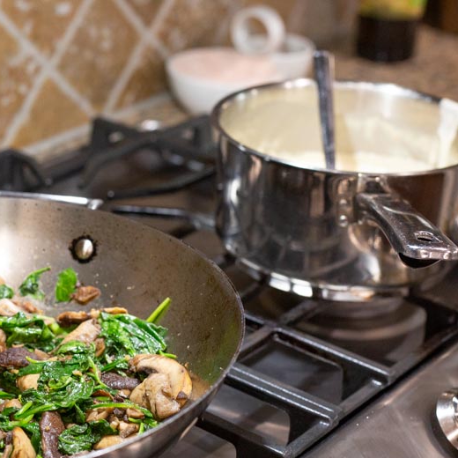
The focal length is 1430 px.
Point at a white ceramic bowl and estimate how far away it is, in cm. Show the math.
Pixel: (215, 75)
Opposite edges: (169, 82), (276, 67)
Span in the image = sqrt((276 - 169)^2 + (82 - 67)^2) = 108 px
Actual span: about 9.6 cm
Depth = focal length * actual span / span in the image = 1430 * 9.6 / 108 = 127.1 cm
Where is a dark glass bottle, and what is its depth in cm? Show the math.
Pixel: (386, 39)
Opposite edges: (357, 38), (416, 39)
Span in the image = sqrt((416 - 357)^2 + (39 - 38)^2) = 59 px
Actual span: about 5.9 cm
Depth = focal length * actual span / span in the image = 1430 * 5.9 / 59 = 143.0 cm
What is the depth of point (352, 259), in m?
0.907
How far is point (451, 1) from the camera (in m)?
1.532
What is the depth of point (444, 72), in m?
1.419
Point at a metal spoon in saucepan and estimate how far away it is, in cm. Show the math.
Pixel: (326, 102)
Opposite edges: (321, 50), (330, 168)
Span in the image = sqrt((330 - 321)^2 + (168 - 50)^2) = 118 px
Actual span: about 8.4 cm
Depth = focal length * actual span / span in the image = 1430 * 8.4 / 118 = 101.8 cm
